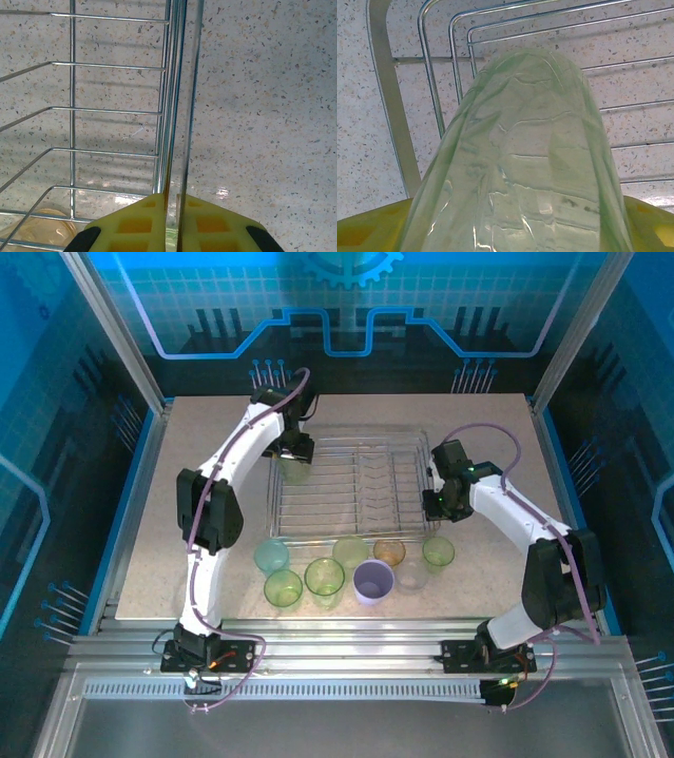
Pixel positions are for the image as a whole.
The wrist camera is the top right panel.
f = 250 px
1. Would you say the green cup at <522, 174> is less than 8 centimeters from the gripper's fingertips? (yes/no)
yes
